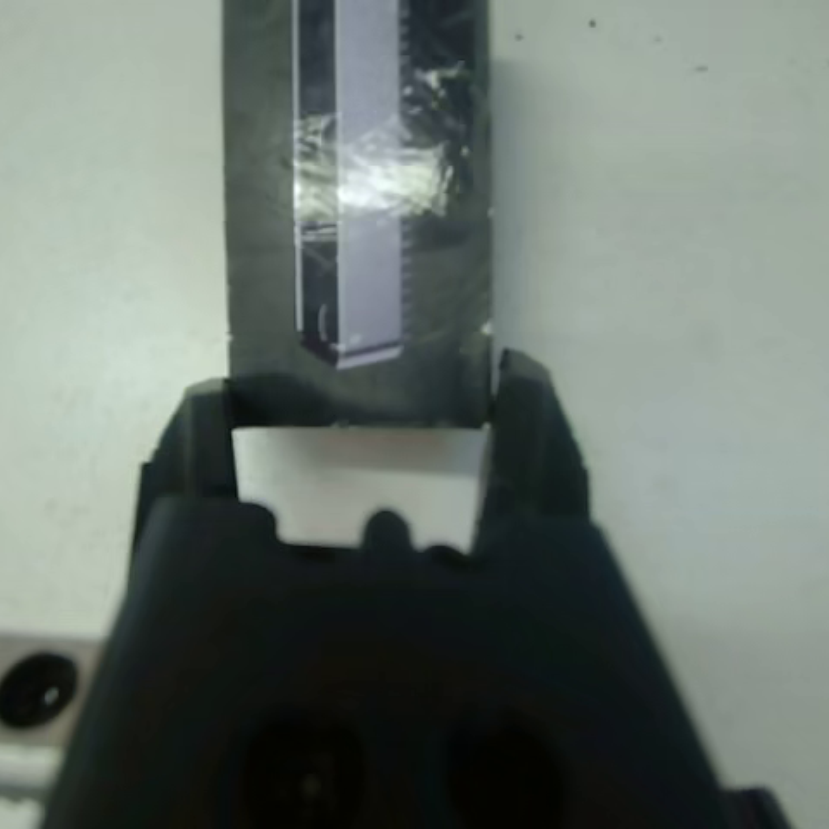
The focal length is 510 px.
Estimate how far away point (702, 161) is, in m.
0.163
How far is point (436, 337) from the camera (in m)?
0.107
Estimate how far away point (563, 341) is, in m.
0.160
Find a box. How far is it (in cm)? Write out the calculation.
Pixel: (360, 133)
Endpoints: (227, 213), (489, 213)
Apparent span = 489 - 227 = 262 px
Real span ≈ 5.7 cm
Depth = focal length · real span / apparent span = 510 · 5.7 / 262 = 11.1 cm
